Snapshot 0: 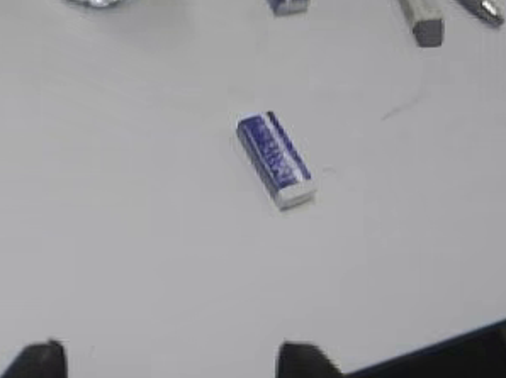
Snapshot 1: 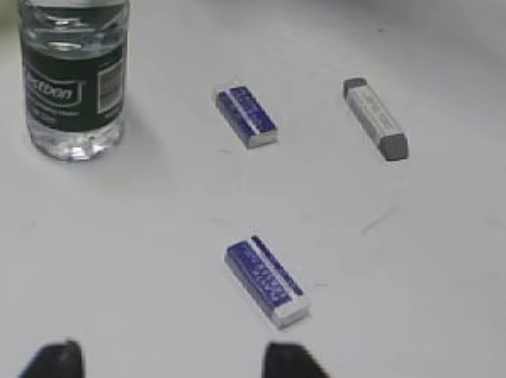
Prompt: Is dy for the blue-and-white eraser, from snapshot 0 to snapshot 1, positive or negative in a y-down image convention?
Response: positive

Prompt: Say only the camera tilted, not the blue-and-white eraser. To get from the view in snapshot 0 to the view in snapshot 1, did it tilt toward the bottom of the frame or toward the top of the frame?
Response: toward the top of the frame

